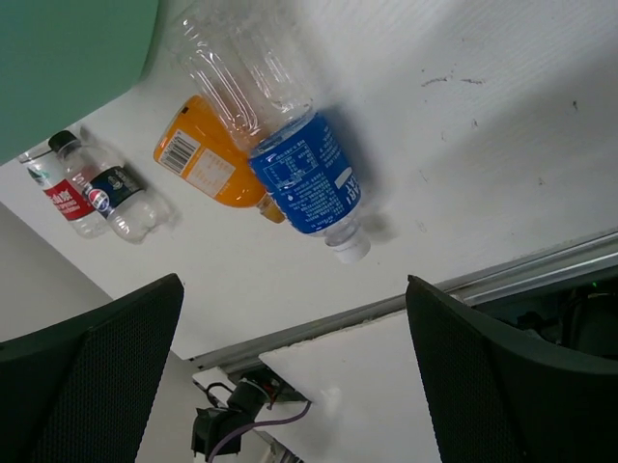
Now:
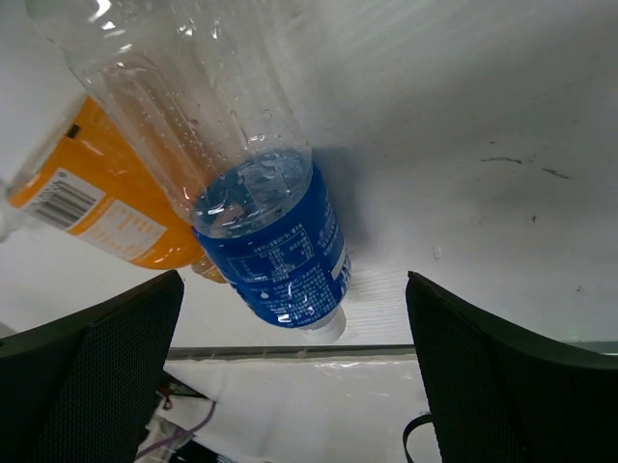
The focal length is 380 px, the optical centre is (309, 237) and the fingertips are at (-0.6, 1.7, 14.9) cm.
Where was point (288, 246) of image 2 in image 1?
[297, 155]
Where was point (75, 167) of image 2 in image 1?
[185, 128]
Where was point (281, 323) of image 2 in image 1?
[307, 225]
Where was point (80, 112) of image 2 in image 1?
[189, 101]
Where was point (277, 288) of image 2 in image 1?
[296, 190]
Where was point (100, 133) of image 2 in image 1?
[199, 111]
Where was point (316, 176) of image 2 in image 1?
[317, 117]
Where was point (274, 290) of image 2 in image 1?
[295, 192]
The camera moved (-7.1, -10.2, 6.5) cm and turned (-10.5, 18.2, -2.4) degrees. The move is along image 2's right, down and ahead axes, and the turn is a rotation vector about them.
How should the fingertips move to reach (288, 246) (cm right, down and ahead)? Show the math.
In image 1: (297, 155)
Lens distortion: small
With the camera's turn undone = (297, 155) rotated by (10.5, -18.2, 2.4) degrees = (171, 66)
Shift in y = 66 − 246 = -180 px
Pixels from centre = 66 − 237 = -171 px
Depth = (focal length × move down − pixels from centre × move ahead) ÷ shift = (380 × (-10.2) − (-171) × 6.5) ÷ (-180) = (-3876 − (-1111.5)) ÷ (-180) = -2764.5 ÷ (-180) = 15.4 cm
Right of the camera = (x − centre x) × depth ÷ focal length = (288 − 309) × 15.4 ÷ 380 = -0.9 cm
Down from the camera = (y − centre y) × depth ÷ focal length = (246 − 237) × 15.4 ÷ 380 = 0.4 cm
Offset = (right, down, depth) − fingertips = (-0.9, 0.4, 15.4) − (-0.6, 1.7, 14.9) = (-0.3, -1.3, 0.5) cm
Would closing now pinch that exact spot? maybe
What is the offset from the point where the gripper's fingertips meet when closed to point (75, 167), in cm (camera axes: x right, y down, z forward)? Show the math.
In image 1: (185, 128)
Lens distortion: small
With the camera's turn undone = (185, 128) rotated by (10.5, -18.2, 2.4) degrees = (19, 8)
Shift in y = 8 − 167 = -159 px
Pixels from centre = 8 − 237 = -229 px
Depth = (focal length × move down − pixels from centre × move ahead) ÷ shift = (380 × (-10.2) − (-229) × 6.5) ÷ (-159) = (-3876 − (-1488.5)) ÷ (-159) = -2387.5 ÷ (-159) = 15.0 cm
Right of the camera ≈ -9.4 cm
Down from the camera ≈ -2.8 cm
Offset = (right, down, depth) − fingertips = (-9.4, -2.8, 15.0) − (-0.6, 1.7, 14.9) = (-8.8, -4.5, 0.1) cm
Would closing now pinch that exact spot? no
